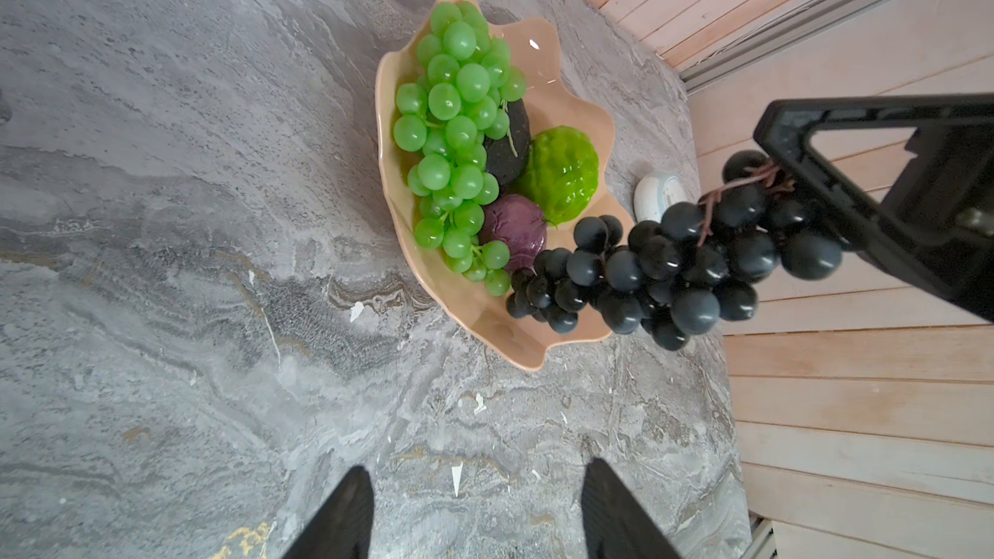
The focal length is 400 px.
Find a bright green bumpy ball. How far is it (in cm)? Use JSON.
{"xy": [557, 182], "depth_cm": 29.6}
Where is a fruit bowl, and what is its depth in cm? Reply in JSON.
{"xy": [521, 340], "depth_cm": 27.4}
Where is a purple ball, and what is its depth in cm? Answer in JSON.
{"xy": [514, 217], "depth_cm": 28.0}
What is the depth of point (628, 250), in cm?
20.2
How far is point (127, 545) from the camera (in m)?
0.171
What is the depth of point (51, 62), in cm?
17.9
